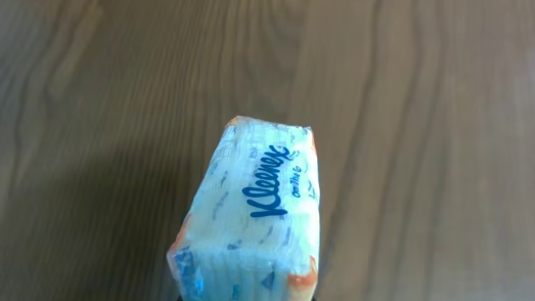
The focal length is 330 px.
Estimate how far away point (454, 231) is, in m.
0.174
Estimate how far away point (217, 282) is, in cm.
6.0
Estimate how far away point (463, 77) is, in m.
0.208
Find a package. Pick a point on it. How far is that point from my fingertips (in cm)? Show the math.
Where the fingertips would meet: at (234, 283), depth: about 9.5 cm
Package: at (242, 254), depth: about 5.8 cm
Forward = object depth - fingertip depth = 5.8 - 9.5 = -3.7 cm
Right of the fingertips: about 0.2 cm
Down from the fingertips: about -1.8 cm
Distance = sqrt(forward^2 + right^2 + down^2) = sqrt((-3.7)^2 + 0.2^2 + (-1.8)^2) = 4.1 cm
